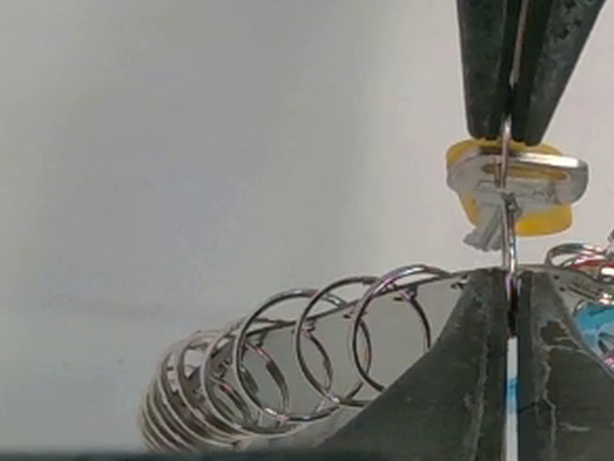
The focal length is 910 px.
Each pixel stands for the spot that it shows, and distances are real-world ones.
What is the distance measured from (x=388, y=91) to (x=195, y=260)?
9.5 cm

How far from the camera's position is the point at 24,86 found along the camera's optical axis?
0.410 meters

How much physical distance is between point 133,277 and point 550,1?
0.267 m

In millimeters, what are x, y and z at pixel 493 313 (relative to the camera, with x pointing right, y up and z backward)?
(26, -11, -123)

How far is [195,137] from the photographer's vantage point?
0.372 m

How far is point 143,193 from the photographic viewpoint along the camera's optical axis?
370mm

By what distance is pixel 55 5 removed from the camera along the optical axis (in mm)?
422

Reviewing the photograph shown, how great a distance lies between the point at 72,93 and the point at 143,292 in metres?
0.098

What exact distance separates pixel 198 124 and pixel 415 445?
0.995ft

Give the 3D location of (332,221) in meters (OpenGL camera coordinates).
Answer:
(0.010, 0.004, -0.338)

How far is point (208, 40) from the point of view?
0.388 m

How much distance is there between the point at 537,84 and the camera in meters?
0.126

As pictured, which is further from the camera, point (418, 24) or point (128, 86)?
point (128, 86)

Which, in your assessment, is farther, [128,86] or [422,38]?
[128,86]

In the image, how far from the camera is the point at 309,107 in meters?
0.360

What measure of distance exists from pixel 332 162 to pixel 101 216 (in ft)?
0.300

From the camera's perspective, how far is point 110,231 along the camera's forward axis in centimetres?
36.9

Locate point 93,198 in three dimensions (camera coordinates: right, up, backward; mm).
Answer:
(-79, 13, -377)

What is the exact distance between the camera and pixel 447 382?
3.83 inches

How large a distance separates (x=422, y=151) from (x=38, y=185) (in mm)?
153
